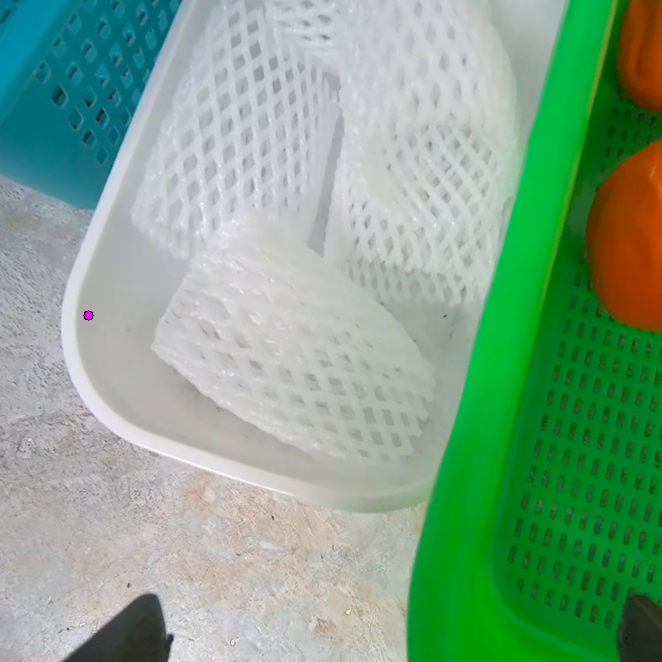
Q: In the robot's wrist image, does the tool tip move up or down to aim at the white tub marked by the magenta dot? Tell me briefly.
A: That's a move up.
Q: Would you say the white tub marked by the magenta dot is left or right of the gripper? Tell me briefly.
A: Left for the white tub marked by the magenta dot.
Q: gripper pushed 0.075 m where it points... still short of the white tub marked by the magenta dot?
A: Yes
